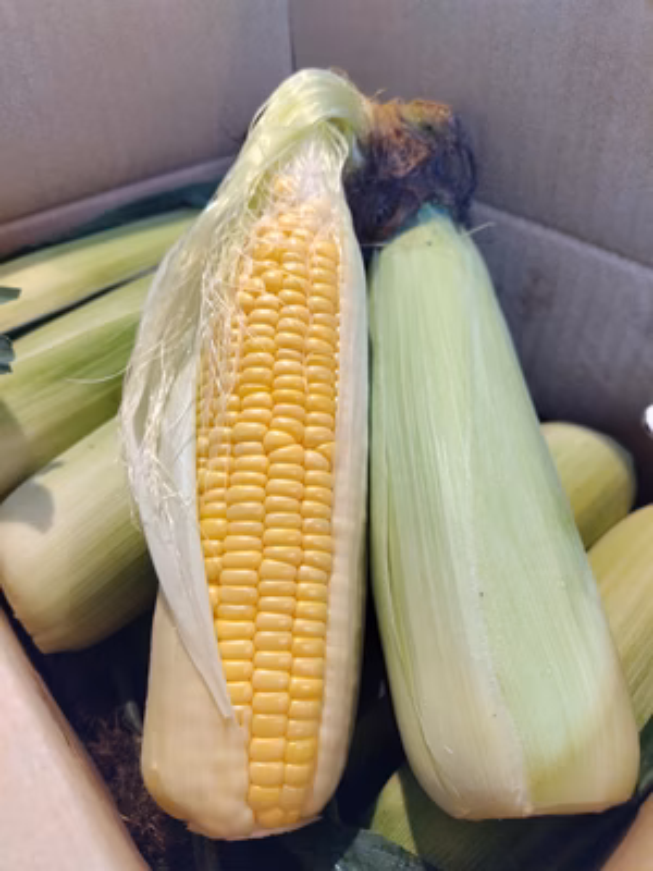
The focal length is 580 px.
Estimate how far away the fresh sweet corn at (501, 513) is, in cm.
20.6
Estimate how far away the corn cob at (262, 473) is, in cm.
19.8
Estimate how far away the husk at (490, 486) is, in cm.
20.6
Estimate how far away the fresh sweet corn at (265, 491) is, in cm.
19.8
